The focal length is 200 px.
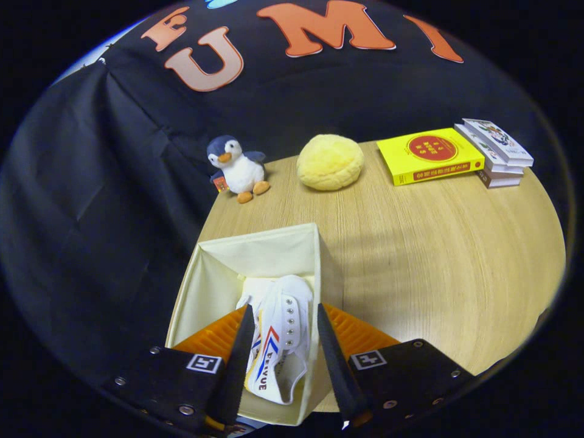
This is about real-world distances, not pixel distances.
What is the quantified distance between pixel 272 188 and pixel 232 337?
0.514m

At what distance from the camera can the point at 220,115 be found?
2.074ft

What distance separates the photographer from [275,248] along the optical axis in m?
0.255

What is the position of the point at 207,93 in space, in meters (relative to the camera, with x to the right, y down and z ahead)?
(-0.298, -0.536, 0.543)

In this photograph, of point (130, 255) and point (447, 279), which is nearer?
point (447, 279)

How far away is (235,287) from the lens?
0.328 meters

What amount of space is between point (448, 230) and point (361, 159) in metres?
0.262

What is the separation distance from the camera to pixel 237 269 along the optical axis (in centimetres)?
32.5

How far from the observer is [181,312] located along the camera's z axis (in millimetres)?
207

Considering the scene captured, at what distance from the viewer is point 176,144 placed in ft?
2.412

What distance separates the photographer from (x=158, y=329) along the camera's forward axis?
551mm

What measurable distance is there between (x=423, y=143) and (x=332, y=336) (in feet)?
1.798

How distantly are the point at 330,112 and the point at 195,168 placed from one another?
669mm

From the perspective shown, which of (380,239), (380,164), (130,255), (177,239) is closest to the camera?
(380,239)

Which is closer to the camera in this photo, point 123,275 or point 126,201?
point 123,275

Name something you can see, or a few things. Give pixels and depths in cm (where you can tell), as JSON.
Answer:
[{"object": "white canvas sneaker", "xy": [279, 340]}, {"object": "light wooden counter", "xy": [433, 262], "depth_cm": 28.6}, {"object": "open cream fabric storage box", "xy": [226, 268], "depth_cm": 31.5}, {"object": "plush penguin", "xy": [237, 165], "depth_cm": 51.2}, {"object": "yellow book", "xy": [430, 156], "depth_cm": 37.6}, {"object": "round yellow plush cushion", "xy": [329, 162], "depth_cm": 41.2}]

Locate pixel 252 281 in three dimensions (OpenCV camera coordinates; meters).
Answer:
(-0.072, 0.132, 0.343)

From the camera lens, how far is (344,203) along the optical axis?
446mm
